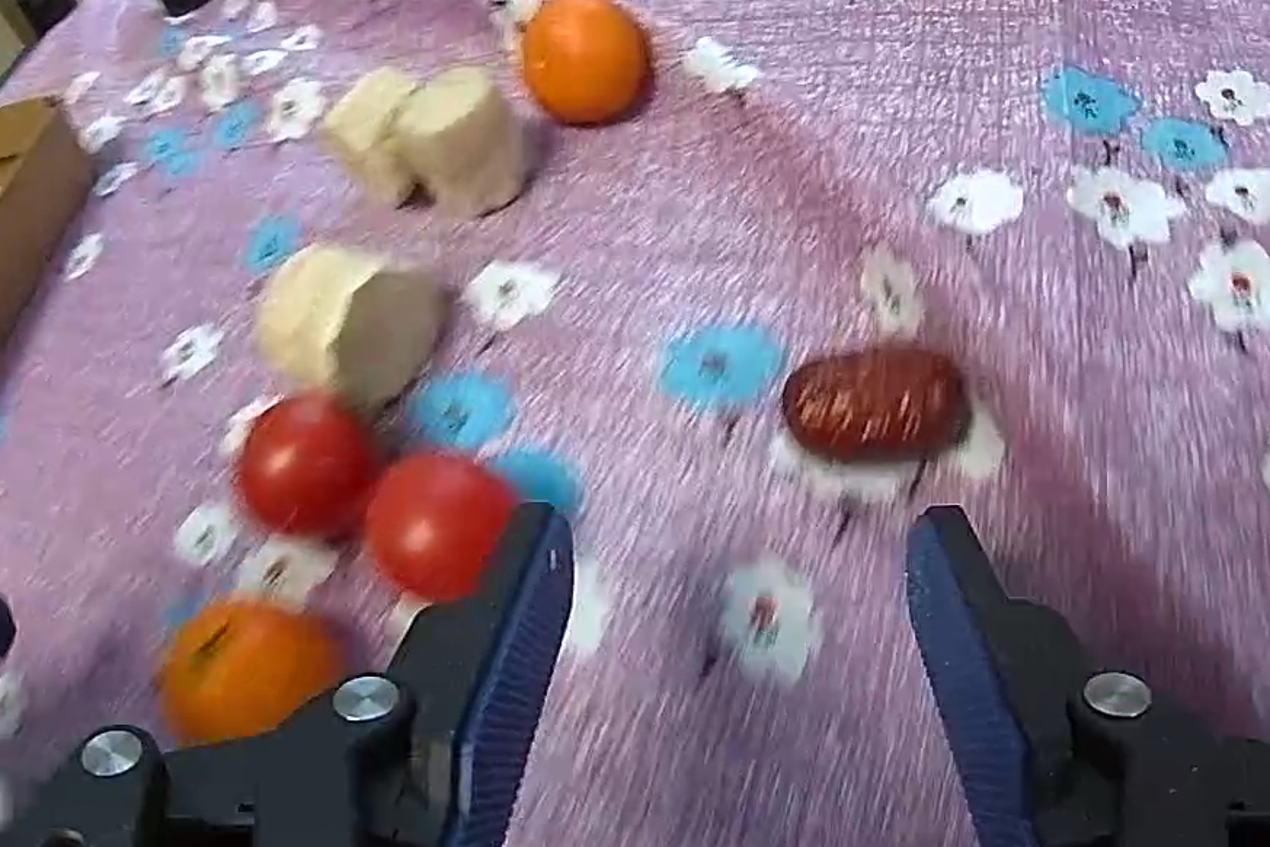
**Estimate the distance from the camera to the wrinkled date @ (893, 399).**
14.9 cm

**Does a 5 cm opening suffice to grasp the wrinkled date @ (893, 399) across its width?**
Yes

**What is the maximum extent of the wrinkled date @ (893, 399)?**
3.2 cm

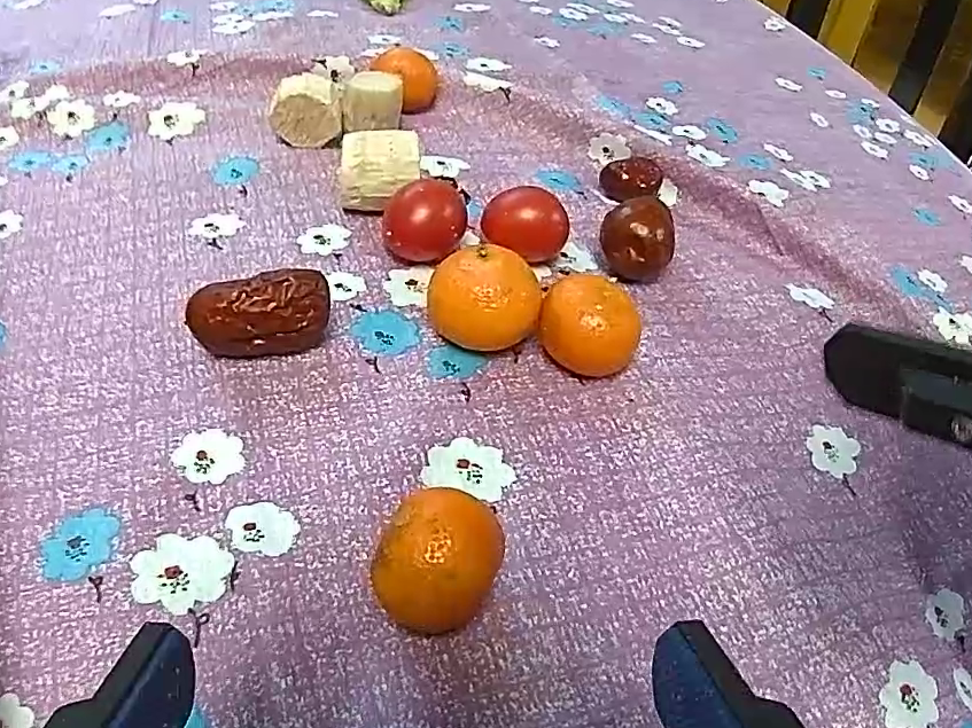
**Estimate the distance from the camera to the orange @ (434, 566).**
15.0 cm

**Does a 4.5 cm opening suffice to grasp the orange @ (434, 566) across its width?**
Yes

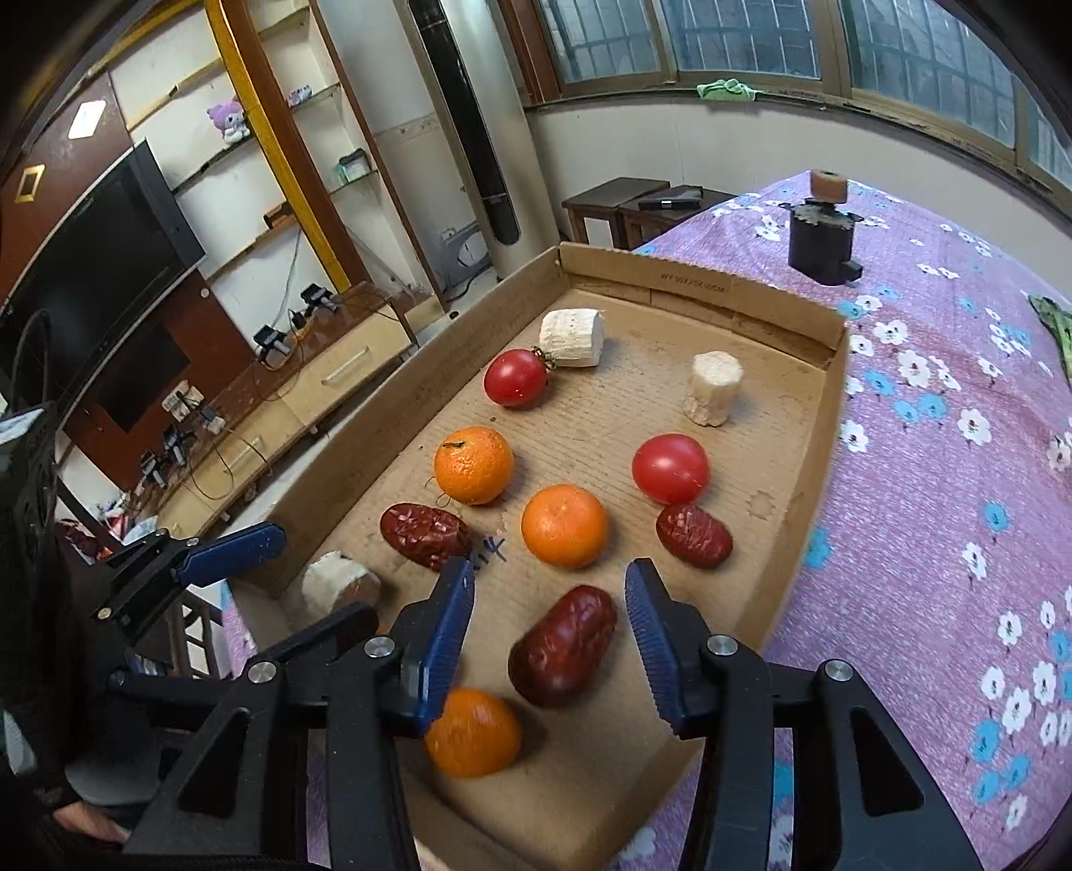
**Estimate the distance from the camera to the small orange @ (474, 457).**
17.3 cm

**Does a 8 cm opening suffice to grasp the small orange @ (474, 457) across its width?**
Yes

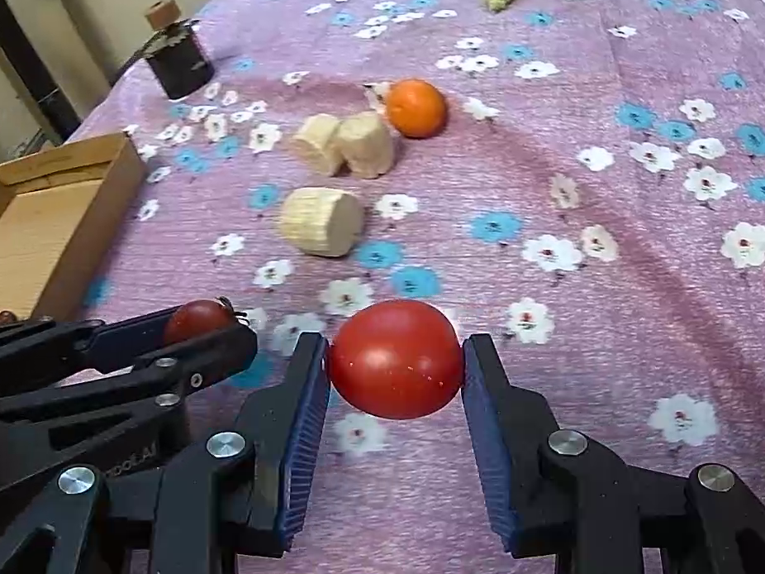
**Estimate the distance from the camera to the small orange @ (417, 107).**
28.1 cm

